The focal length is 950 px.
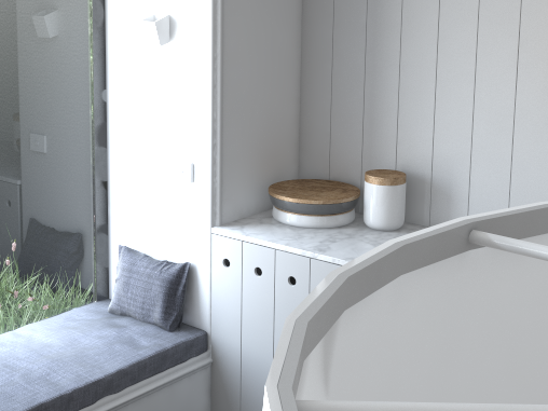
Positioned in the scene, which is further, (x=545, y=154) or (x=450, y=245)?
(x=545, y=154)

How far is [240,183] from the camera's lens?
3.78 metres

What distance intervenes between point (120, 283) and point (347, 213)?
3.15ft

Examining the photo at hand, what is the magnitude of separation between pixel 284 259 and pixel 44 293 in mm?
1040

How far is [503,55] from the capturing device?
3458 mm

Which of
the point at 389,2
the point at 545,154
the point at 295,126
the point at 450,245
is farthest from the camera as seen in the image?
the point at 295,126

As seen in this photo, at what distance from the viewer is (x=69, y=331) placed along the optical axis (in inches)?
146

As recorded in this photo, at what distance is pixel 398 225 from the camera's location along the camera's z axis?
3.70 m

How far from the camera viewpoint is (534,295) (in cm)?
38

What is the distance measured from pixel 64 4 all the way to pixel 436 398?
3.52 m

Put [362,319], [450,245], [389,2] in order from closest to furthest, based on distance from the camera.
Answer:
[362,319] → [450,245] → [389,2]

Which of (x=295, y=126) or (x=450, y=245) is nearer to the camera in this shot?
(x=450, y=245)

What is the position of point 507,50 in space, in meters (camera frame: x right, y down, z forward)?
(0.82, -0.55, 3.44)

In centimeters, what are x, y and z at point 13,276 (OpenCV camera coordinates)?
(-102, 28, 370)

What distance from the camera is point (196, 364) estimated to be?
375 cm

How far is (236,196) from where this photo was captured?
12.4 ft

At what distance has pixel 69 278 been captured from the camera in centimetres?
394

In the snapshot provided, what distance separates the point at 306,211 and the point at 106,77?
1011 millimetres

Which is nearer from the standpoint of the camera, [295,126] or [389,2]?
[389,2]

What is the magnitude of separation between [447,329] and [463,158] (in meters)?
3.34

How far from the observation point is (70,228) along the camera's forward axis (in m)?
3.90

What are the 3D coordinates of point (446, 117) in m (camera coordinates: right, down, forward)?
(0.63, -0.33, 3.64)

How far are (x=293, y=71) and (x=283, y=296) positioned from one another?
975 mm
